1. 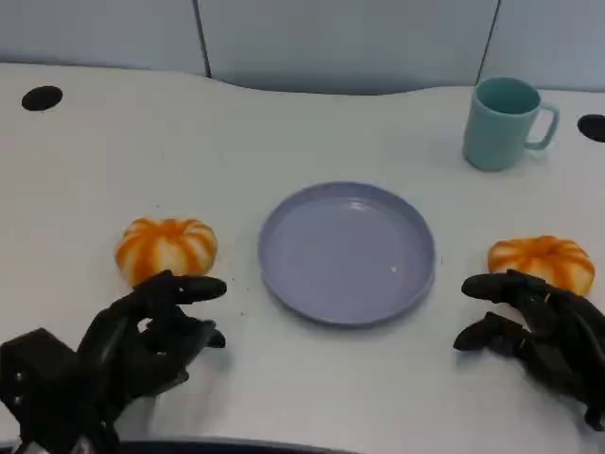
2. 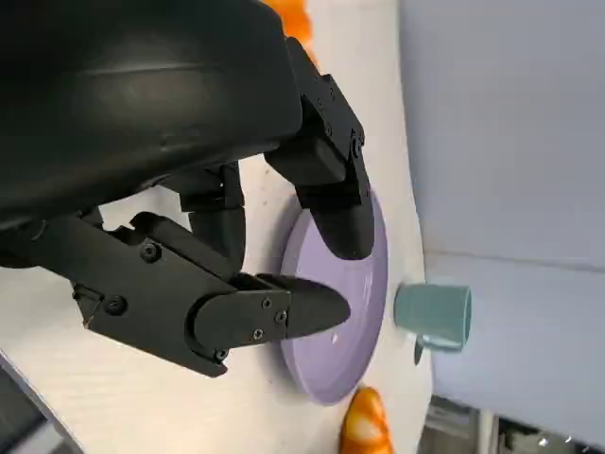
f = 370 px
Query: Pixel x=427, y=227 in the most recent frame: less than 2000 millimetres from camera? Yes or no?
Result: yes
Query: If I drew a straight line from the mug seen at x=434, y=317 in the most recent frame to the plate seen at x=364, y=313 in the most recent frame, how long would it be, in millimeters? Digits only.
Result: 150
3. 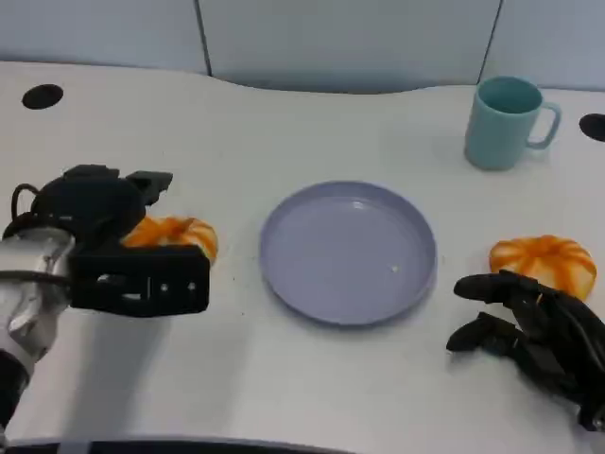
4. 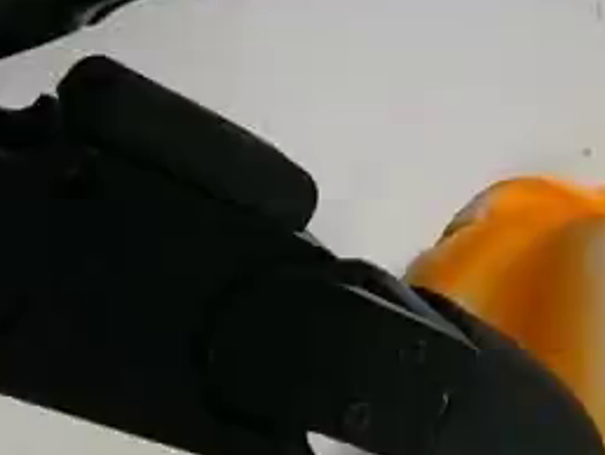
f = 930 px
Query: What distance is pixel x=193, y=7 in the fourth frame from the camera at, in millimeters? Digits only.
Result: 522
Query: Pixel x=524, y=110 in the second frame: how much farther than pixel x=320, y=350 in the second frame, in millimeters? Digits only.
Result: 129
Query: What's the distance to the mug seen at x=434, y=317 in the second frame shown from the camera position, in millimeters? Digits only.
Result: 506
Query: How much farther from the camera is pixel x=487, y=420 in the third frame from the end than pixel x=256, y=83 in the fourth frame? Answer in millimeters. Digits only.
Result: 944
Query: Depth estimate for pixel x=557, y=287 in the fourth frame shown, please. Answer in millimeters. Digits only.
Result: 178
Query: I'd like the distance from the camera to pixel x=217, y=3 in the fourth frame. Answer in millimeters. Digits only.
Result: 513
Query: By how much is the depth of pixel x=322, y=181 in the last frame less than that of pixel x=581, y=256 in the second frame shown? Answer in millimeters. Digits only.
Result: 180
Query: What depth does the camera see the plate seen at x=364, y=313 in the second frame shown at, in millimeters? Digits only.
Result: 408
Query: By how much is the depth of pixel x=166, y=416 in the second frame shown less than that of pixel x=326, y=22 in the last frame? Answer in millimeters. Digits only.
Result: 238
